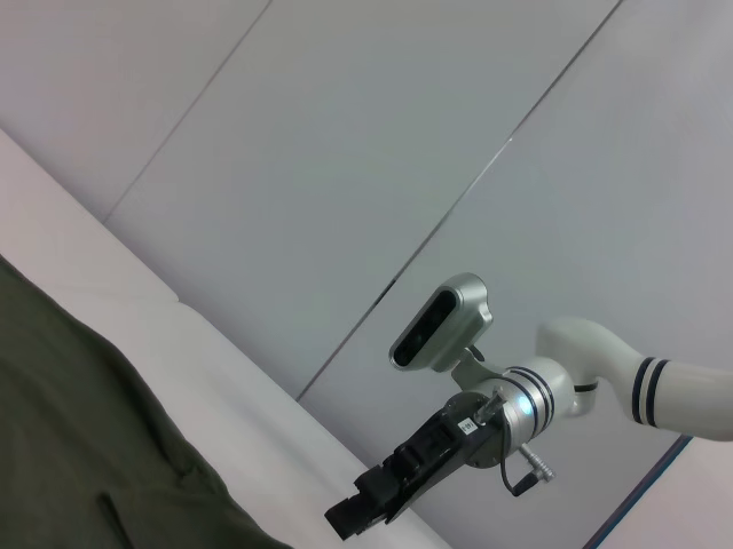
<question>what depth is the spot at (141, 399) at
Options: 170.2 cm | 31.8 cm | 97.3 cm | 55.6 cm</question>
<answer>55.6 cm</answer>
<question>Which lies at a shorter distance from the camera: the spot at (108, 437) or the spot at (615, 528)?
Options: the spot at (615, 528) | the spot at (108, 437)</question>
<answer>the spot at (108, 437)</answer>
<question>What's the depth to the spot at (481, 265)?
Options: 299.3 cm | 88.3 cm | 162.6 cm</question>
<answer>88.3 cm</answer>
<question>Distance of the spot at (493, 94) from the lens?
Options: 11.5 cm | 45.1 cm | 22.8 cm | 89.3 cm</question>
<answer>89.3 cm</answer>
<question>How far is the spot at (498, 532) from me, looking through this camera?
Options: 46.5 cm | 25.1 cm | 13.6 cm | 86.1 cm</question>
<answer>86.1 cm</answer>
<question>Range to the spot at (242, 95)?
Options: 96.5 cm | 67.5 cm</question>
<answer>96.5 cm</answer>
